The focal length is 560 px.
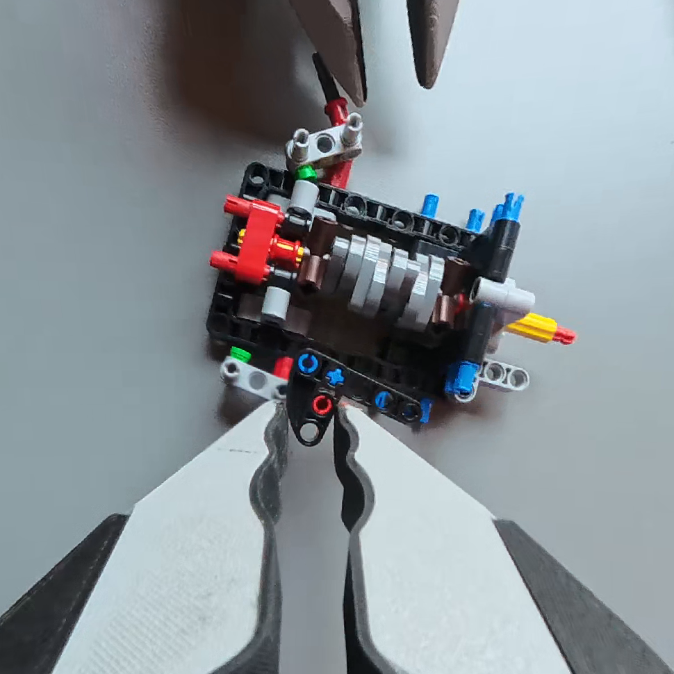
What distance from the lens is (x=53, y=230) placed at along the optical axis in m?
0.192

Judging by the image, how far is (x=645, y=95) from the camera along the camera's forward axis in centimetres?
22.2

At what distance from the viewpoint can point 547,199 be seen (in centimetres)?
21.2

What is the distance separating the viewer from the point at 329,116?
19.3 centimetres

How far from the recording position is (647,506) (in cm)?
19.5

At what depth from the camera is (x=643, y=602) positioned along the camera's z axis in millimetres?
189

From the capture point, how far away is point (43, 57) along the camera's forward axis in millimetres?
202

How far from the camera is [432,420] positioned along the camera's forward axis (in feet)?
0.634

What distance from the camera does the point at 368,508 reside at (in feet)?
0.309
